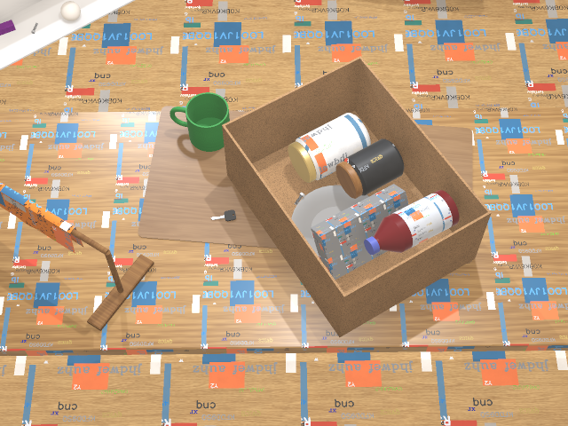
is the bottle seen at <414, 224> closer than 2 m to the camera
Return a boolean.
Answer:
True
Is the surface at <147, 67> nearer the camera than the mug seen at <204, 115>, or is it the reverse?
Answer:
Checking the surface at <147, 67> against the mug seen at <204, 115>, the one with less depth is the mug seen at <204, 115>.
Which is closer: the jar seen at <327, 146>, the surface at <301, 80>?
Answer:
Between the jar seen at <327, 146> and the surface at <301, 80>, the one closer to the camera is the jar seen at <327, 146>.
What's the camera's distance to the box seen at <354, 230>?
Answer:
The range from the camera to the box seen at <354, 230> is 1.72 m.
